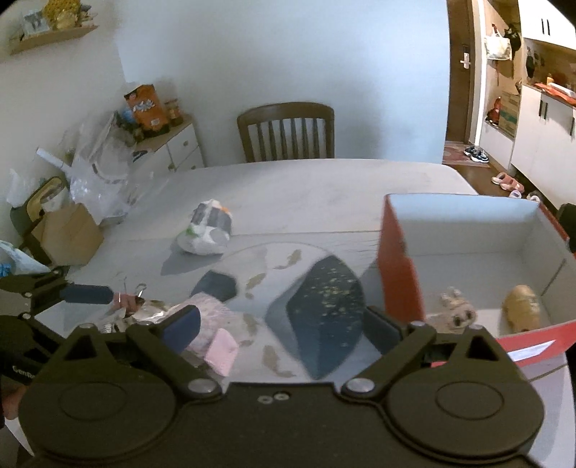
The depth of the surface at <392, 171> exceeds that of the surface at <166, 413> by 53.4 centimetres.
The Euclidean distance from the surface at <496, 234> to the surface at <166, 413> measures 45.6 centimetres.
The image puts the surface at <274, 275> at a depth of 38.7 centimetres.
